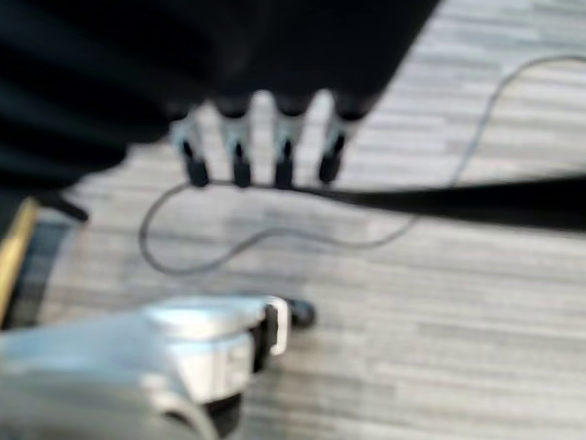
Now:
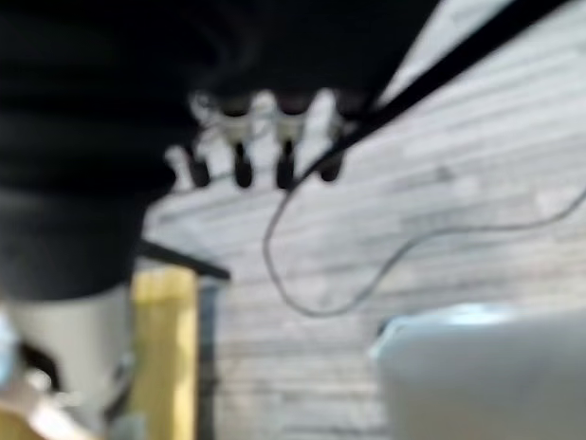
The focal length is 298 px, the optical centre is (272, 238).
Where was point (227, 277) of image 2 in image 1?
[83, 218]
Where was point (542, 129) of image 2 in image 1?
[393, 173]
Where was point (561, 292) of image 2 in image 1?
[358, 302]
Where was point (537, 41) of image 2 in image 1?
[417, 101]
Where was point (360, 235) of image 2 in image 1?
[227, 215]
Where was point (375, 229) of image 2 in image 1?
[241, 213]
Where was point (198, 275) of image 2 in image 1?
[41, 206]
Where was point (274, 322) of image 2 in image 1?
[118, 275]
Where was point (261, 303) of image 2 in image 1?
[111, 254]
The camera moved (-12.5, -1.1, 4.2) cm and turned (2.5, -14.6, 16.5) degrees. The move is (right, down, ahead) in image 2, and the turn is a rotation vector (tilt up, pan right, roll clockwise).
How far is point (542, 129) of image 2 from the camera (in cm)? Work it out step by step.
Match in image 1: (393, 173)
Lens distortion: small
With the camera's turn undone = (393, 173) rotated by (-2.5, 14.6, -16.5) degrees = (464, 131)
Parallax in x = 464 - 542 = -78 px
Pixels from centre = 464 - 272 = 192 px
Depth = (focal length × move right - pixels from centre × move ahead) / parallax = (298 × (-12.5) - 192 × 4.2) / (-78) = (-3725 - 806.4) / (-78) = -4531.4 / (-78) = 58.1 cm
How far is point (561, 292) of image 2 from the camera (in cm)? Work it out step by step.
Match in image 1: (358, 302)
Lens distortion: small
With the camera's turn undone = (358, 302) rotated by (-2.5, 14.6, -16.5) degrees = (469, 282)
Parallax in x = 469 - 561 = -92 px
Pixels from centre = 469 - 272 = 197 px
Depth = (focal length × move right - pixels from centre × move ahead) / parallax = (298 × (-12.5) - 197 × 4.2) / (-92) = (-3725 - 827.4) / (-92) = -4552.4 / (-92) = 49.5 cm
